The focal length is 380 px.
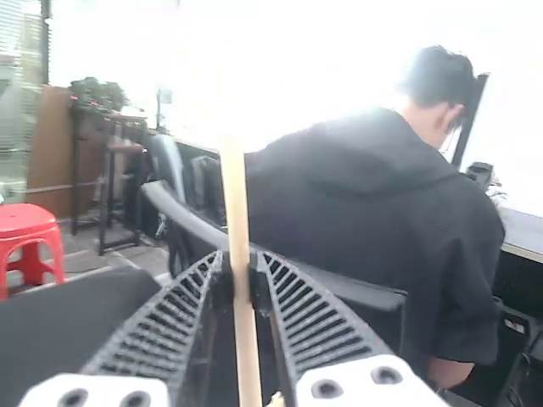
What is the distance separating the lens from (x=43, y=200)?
206.3 cm

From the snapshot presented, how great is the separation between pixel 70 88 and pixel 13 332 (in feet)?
6.04

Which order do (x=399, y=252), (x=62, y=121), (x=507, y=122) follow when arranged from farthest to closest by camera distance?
(x=62, y=121)
(x=507, y=122)
(x=399, y=252)

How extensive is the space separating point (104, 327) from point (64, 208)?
186.4 centimetres

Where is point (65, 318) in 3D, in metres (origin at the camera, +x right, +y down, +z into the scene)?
(-0.311, 0.167, 0.559)

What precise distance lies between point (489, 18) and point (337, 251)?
154.5cm

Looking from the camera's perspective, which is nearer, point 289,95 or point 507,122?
point 507,122

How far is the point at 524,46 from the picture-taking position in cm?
151.8

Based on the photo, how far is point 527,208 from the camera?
1.52 metres

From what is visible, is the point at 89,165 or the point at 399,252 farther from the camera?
the point at 89,165

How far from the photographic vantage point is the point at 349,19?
1.93 m

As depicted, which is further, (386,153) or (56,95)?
(56,95)

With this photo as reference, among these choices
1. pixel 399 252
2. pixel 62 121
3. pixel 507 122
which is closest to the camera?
pixel 399 252

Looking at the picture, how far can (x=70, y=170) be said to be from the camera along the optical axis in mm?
2118

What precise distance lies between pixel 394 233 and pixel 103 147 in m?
2.05

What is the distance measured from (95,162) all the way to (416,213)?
2073mm

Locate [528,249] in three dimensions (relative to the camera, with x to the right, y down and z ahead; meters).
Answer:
(0.684, 0.127, 1.057)

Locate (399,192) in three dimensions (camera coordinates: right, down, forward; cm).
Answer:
(17.3, -1.7, 55.4)

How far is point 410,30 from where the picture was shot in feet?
5.82

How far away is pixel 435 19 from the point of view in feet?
5.61

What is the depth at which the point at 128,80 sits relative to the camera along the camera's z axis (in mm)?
2470

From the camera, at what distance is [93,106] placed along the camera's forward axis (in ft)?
6.71

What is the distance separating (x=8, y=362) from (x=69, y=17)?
2474 mm
